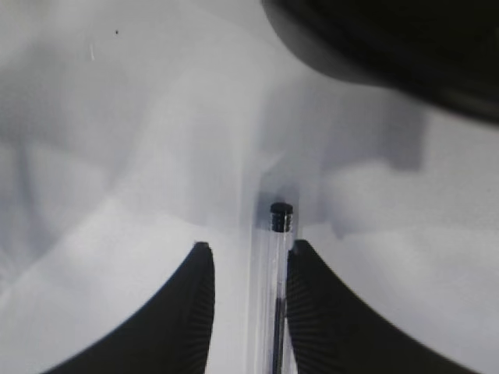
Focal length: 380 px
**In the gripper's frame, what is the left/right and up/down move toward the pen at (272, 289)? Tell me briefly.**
Move 1.0 cm to the right and 3.2 cm down.

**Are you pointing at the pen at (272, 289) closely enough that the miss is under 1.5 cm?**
no

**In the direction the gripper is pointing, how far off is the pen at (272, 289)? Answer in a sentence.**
In the pointing direction, the distance still to close between the jaws and the pen at (272, 289) is 1.9 cm.

